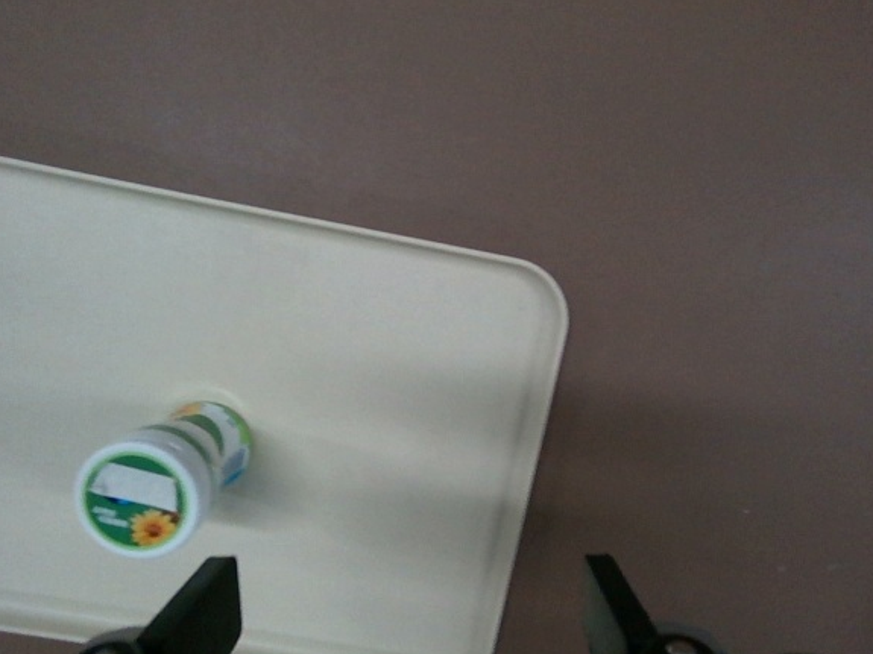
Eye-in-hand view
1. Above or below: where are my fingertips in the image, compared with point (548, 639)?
Above.
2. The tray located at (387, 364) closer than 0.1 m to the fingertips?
No.
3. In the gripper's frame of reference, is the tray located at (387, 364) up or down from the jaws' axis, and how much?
Up: 0.027 m.
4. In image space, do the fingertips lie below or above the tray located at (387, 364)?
Below.
